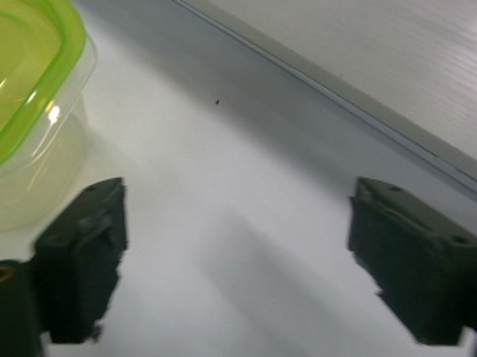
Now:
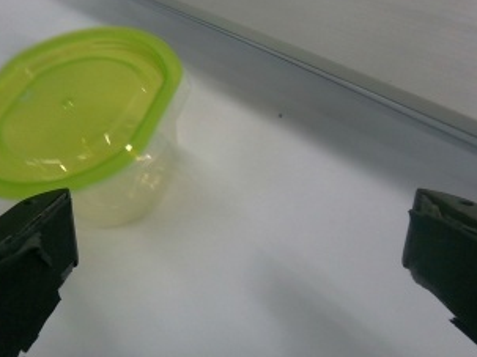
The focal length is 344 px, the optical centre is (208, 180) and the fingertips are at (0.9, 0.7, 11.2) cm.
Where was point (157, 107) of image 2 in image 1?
[53, 75]
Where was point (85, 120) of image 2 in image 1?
out of view
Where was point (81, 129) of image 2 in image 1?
out of view
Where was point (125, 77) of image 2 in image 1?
[5, 34]
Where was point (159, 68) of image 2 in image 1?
[53, 24]
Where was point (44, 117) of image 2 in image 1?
out of view
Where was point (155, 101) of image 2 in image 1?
[50, 68]
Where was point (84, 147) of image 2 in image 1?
out of view
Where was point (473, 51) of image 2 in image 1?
[429, 50]
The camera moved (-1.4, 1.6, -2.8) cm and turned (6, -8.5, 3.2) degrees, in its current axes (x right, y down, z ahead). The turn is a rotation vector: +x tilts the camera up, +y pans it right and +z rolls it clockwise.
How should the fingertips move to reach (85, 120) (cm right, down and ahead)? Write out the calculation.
In image 1: out of view, so can't triangulate
Estimated depth ≈ 14.8 cm
Right of the camera = (x - centre x) × depth / focal length = (85 - 208) × 14.8 / 344 = -5.3 cm
Down from the camera = (y - centre y) × depth / focal length = (120 - 180) × 14.8 / 344 = -2.6 cm
Offset = (right, down, depth) - fingertips = (-5.3, -2.6, 14.8) - (0.9, 0.7, 11.2) = (-6.2, -3.3, 3.6) cm
Between the fingers? no
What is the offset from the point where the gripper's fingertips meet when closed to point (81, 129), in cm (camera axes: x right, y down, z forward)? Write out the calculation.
In image 1: out of view, so can't triangulate
Estimated depth ≈ 14.5 cm
Right of the camera = (x - centre x) × depth / focal length = (81 - 208) × 14.5 / 344 = -5.4 cm
Down from the camera = (y - centre y) × depth / focal length = (129 - 180) × 14.5 / 344 = -2.1 cm
Offset = (right, down, depth) - fingertips = (-5.4, -2.1, 14.5) - (0.9, 0.7, 11.2) = (-6.3, -2.8, 3.3) cm
Between the fingers? no
